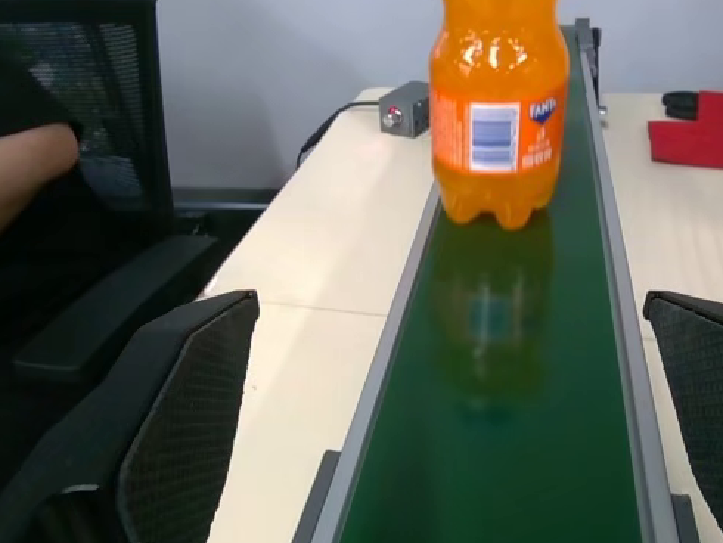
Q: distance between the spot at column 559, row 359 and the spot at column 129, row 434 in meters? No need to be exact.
about 0.16 m

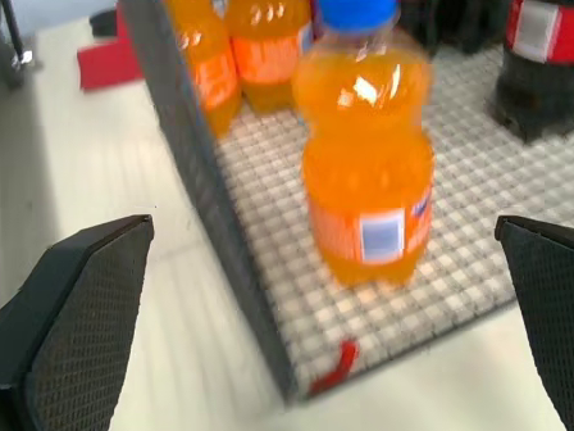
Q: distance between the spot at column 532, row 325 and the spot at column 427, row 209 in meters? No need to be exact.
about 0.15 m

